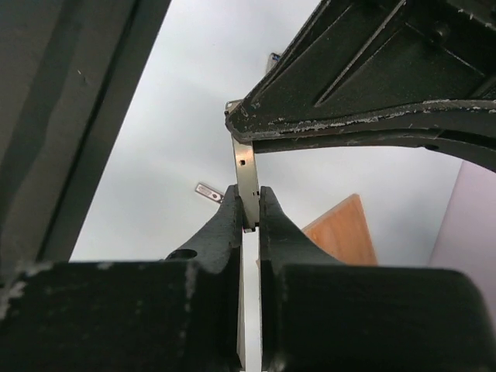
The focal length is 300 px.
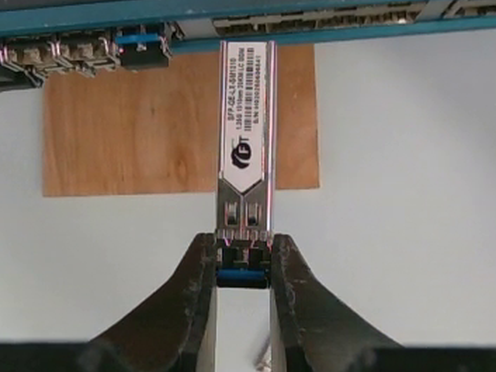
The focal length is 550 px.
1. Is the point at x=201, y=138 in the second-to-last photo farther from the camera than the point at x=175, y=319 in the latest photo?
Yes.
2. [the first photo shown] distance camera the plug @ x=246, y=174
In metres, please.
Around 0.148 m.
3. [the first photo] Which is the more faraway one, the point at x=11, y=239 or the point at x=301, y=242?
The point at x=11, y=239.
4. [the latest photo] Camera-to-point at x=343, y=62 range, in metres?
Around 0.443 m.
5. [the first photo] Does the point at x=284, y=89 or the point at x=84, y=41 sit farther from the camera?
The point at x=84, y=41.
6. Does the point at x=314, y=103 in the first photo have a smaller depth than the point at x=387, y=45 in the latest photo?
Yes.
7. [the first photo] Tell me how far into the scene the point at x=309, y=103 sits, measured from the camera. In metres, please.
Around 0.129 m.
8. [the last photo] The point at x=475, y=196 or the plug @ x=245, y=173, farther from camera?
The point at x=475, y=196.
